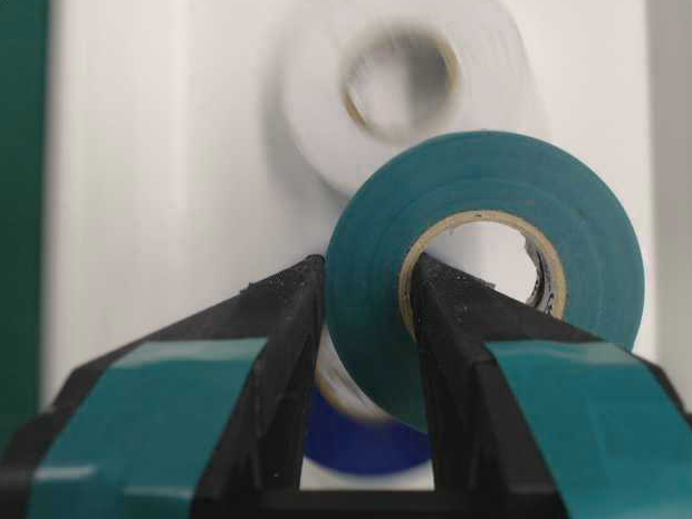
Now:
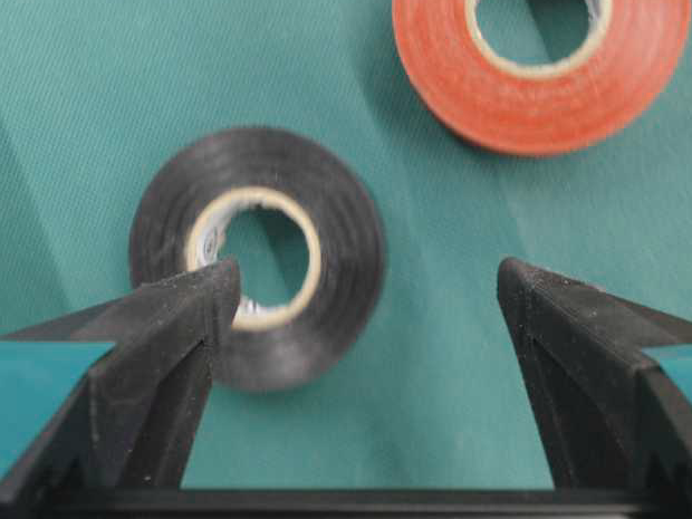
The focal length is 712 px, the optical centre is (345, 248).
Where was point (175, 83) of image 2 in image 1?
out of view
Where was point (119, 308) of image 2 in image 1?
on the gripper
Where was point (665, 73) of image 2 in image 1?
out of view
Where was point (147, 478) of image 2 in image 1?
on the gripper
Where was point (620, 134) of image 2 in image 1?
out of view
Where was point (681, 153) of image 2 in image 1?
out of view
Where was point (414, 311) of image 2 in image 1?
out of view
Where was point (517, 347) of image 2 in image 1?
on the gripper
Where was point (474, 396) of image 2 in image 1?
out of view
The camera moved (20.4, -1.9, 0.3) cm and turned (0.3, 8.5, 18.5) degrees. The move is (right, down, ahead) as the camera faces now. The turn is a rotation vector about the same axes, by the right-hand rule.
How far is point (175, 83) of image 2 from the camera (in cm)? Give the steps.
In image 1: out of view, so can't triangulate
Depth by eye ≈ 20.9 cm
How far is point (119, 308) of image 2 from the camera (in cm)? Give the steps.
In image 1: it moves with the camera, so can't triangulate
Depth by eye ≈ 12.4 cm
